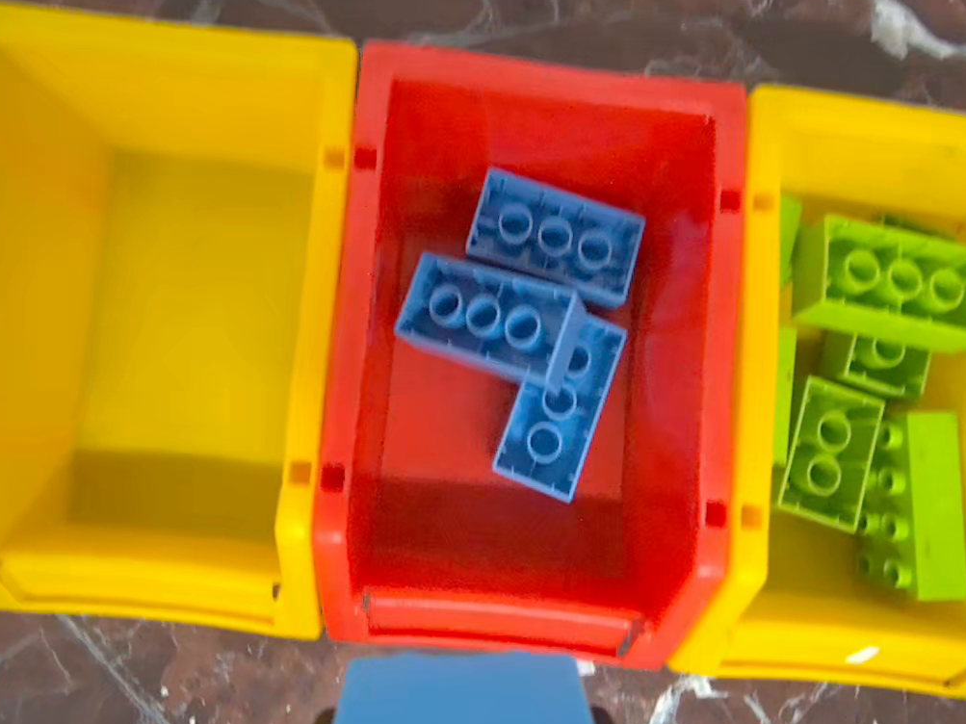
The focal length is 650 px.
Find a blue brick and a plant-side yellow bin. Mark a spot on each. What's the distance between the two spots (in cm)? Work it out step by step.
Blue brick: at (542, 232), depth: about 25.0 cm
Plant-side yellow bin: at (113, 356), depth: about 26.2 cm
Gap across the image: about 17.7 cm
Depth gap = 26.2 - 25.0 = 1.2 cm
Distance = sqrt(gap across the image^2 + depth gap^2) = sqrt(17.7^2 + 1.2^2) = 17.7 cm
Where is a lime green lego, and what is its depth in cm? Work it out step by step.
Location: (896, 284)
Edge pixels: (885, 340), (908, 230)
Size in the image = sqrt((908 - 885)^2 + (340 - 230)^2) = 112 px
Actual size: about 3.8 cm
Depth = focal length * actual size / size in the image = 650 * 3.8 / 112 = 22.1 cm
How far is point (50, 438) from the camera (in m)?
0.242
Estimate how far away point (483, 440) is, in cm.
26.3
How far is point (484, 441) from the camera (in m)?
0.263
